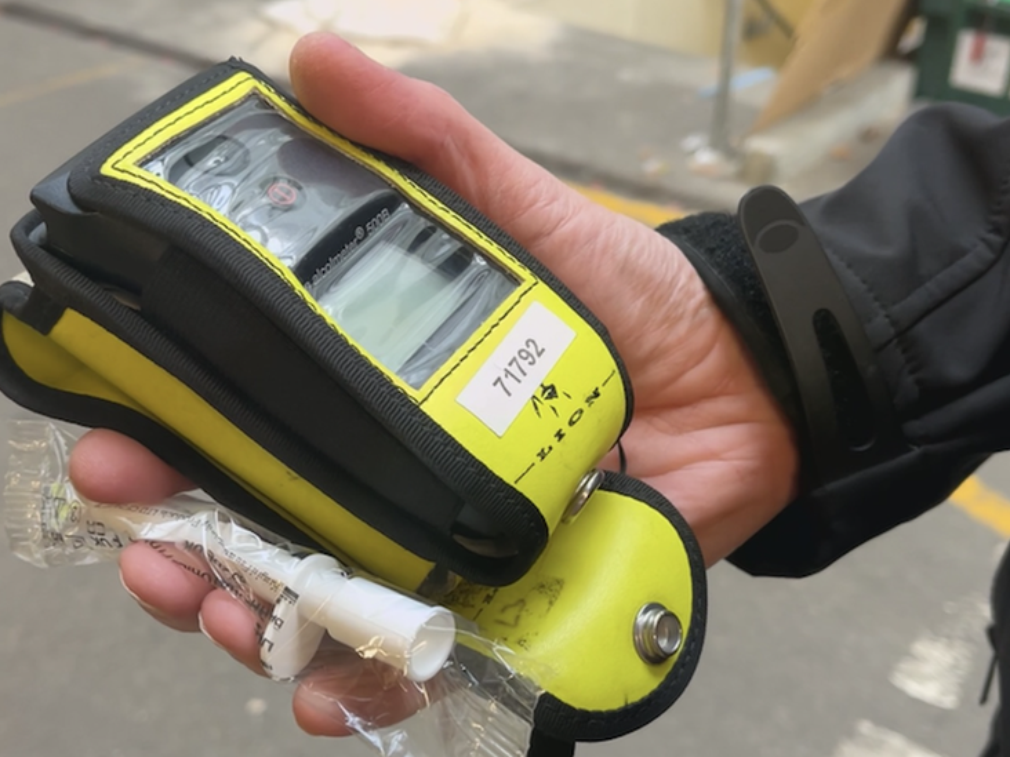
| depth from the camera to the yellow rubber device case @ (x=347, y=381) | 11.4 inches |
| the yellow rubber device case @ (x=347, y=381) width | 3.4 inches |
